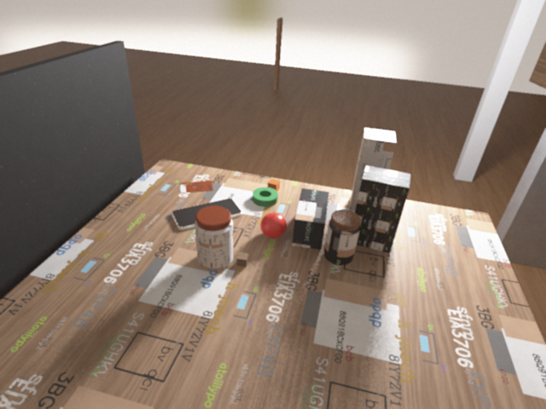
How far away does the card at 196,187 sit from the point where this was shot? approx. 1001 millimetres
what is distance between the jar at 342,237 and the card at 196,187 approx. 457 millimetres
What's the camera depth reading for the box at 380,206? approx. 760 millimetres
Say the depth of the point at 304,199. approx. 843 millimetres
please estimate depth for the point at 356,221 approx. 722 millimetres
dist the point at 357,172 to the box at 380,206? approx. 153 millimetres
